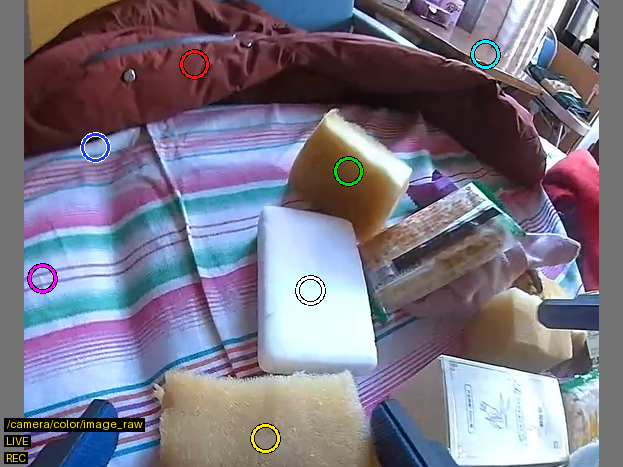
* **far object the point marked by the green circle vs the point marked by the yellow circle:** point marked by the green circle
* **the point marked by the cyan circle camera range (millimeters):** 1035
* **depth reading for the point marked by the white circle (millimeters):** 182
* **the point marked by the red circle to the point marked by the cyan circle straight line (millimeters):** 1139
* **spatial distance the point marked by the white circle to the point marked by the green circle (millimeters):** 86
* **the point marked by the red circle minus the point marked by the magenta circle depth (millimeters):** 105
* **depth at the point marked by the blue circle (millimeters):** 243
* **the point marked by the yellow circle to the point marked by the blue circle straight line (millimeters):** 249
